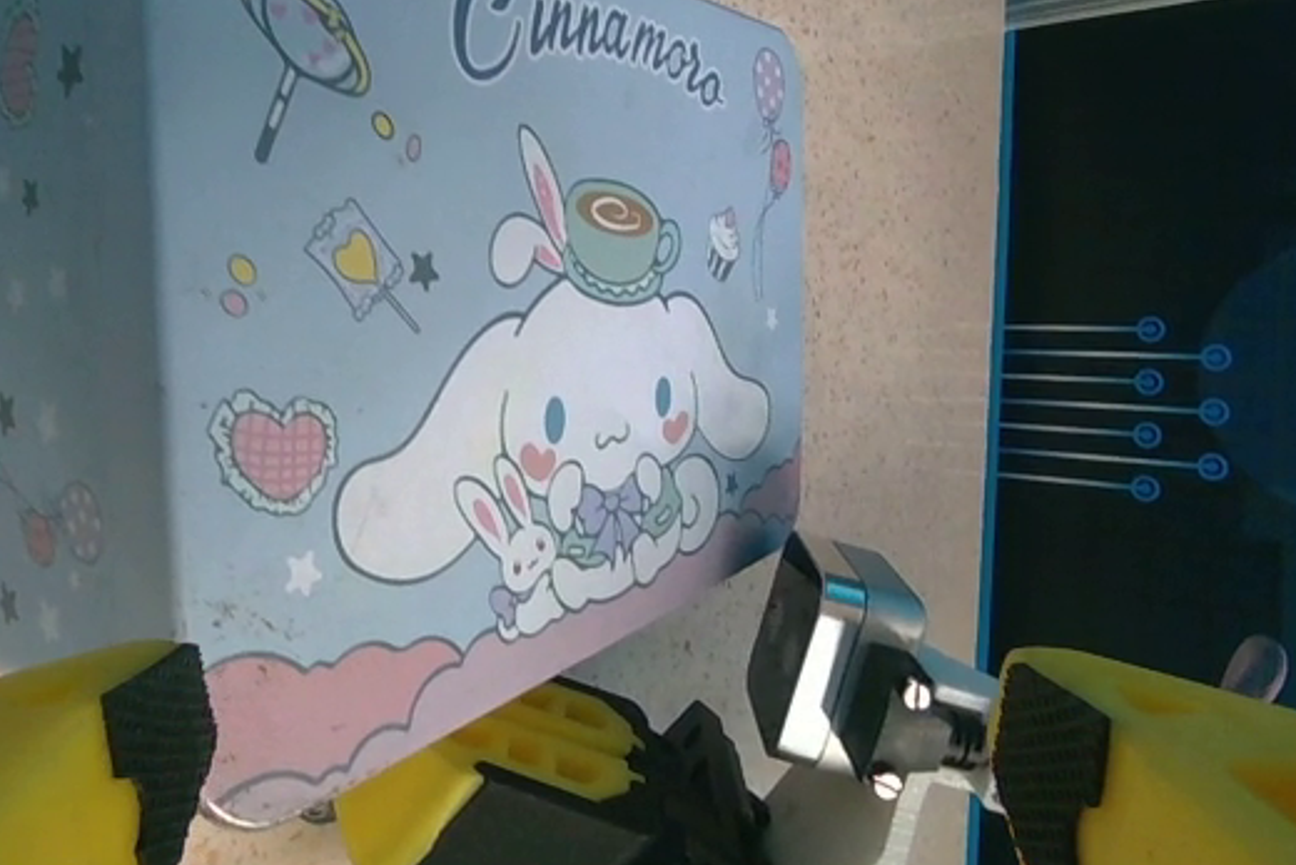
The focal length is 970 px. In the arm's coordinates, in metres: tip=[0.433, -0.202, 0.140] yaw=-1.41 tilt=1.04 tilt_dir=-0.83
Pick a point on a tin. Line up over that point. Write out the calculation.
Tin: pixel (282, 240)
Spot straight below the gripper: (263, 609)
Error right in the picture ≈ 0.000 m
Error up in the picture ≈ 0.047 m
Picture right, in the arm's axes = (cos(yaw), sin(yaw)) = (cos(-1.41), sin(-1.41)) = (0.160, -0.987)
Picture up, in the arm's axes = (-sin(yaw), cos(yaw)) = (0.987, 0.160)
Move = error right × picture right + error up × picture up = 0.000 × (0.160, -0.987) + 0.047 × (0.987, 0.160) = (0.046, 0.008) m
Goal = tip + move = (0.433, -0.202) + (0.046, 0.008) = (0.479, -0.194) m
Distance to move = √(0.046² + 0.008²) = 0.047 m
Already lined up (within 0.02 m)? 0.047 ≥ 0.02, so no
